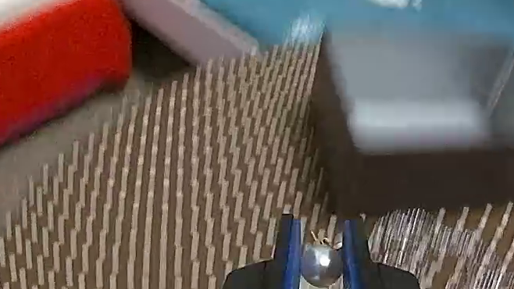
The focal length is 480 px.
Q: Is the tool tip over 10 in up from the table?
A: No.
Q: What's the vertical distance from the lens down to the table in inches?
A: 8.4
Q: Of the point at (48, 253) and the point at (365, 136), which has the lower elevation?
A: point at (48, 253)
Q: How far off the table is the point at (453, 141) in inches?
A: 2.4
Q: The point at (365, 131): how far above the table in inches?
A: 2.6
